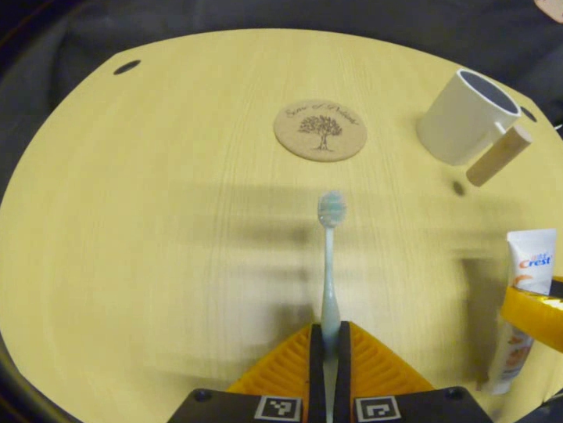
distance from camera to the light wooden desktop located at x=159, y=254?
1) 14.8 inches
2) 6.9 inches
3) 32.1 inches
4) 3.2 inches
2) 6.9 inches
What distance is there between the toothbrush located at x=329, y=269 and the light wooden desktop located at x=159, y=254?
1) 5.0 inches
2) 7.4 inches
1) 5.0 inches
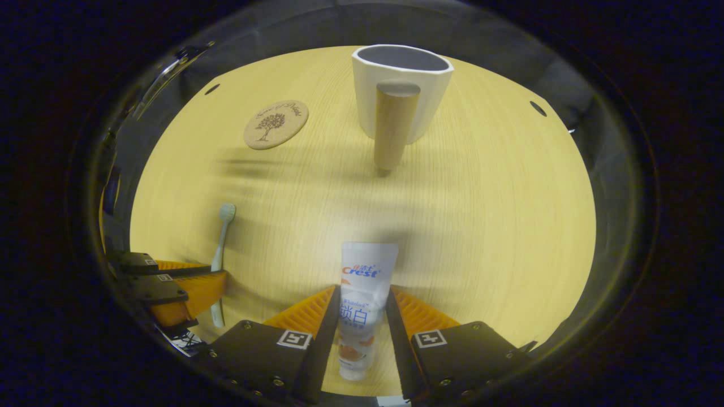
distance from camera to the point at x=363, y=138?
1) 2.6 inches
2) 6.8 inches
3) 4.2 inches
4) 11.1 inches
2) 6.8 inches
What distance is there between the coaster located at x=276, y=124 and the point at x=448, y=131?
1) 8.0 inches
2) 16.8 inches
1) 8.0 inches
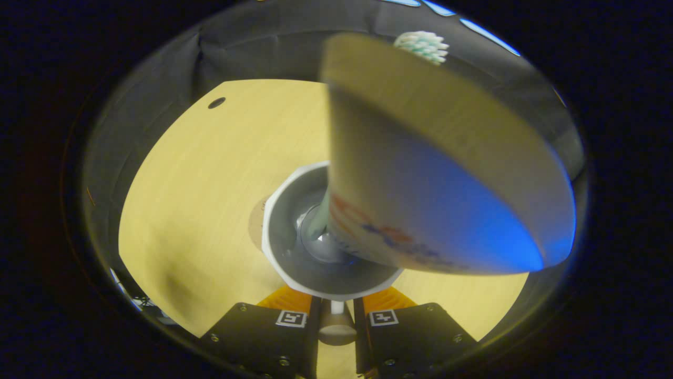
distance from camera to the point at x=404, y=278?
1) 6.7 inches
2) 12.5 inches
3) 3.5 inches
1) 6.7 inches
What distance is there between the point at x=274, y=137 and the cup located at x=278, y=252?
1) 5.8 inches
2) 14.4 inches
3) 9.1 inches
3) 9.1 inches
